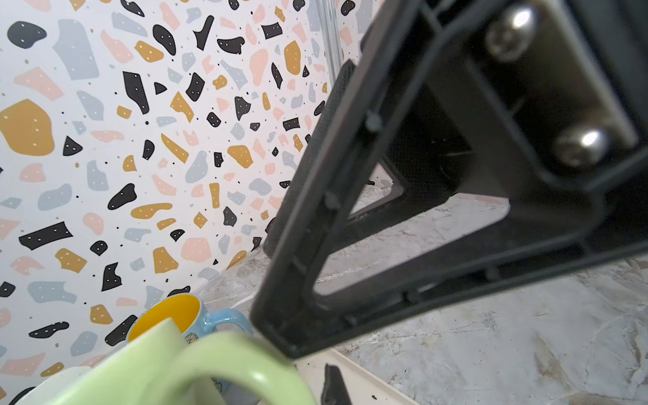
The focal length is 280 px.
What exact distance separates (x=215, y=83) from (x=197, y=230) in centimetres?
27.2

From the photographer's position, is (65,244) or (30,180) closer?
(30,180)

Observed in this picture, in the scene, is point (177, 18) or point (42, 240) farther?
point (177, 18)

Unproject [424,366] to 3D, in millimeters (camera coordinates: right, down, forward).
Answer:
(119, 183, 326)

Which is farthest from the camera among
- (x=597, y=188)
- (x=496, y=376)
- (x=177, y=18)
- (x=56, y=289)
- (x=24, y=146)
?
(x=177, y=18)

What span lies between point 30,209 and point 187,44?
0.344 metres

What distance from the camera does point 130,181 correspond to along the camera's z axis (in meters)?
0.466

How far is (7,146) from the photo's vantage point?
1.183ft

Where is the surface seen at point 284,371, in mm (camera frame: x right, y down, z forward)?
(-10, 38, 65)

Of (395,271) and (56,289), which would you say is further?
(56,289)

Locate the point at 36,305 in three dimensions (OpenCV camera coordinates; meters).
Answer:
(-0.421, 0.141, 0.391)

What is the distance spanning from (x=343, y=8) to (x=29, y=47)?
0.607 meters

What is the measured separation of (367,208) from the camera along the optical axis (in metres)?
0.123

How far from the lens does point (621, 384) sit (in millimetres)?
276

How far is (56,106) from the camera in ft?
1.291

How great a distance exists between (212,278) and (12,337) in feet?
0.977

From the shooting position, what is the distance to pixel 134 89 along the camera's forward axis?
1.513 feet

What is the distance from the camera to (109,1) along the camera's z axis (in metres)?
0.430

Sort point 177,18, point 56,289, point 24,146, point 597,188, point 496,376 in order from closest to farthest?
1. point 597,188
2. point 496,376
3. point 24,146
4. point 56,289
5. point 177,18

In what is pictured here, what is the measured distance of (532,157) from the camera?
0.183 feet

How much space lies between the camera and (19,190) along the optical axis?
14.57 inches

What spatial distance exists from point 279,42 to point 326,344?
0.700 m

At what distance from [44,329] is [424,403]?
0.539m
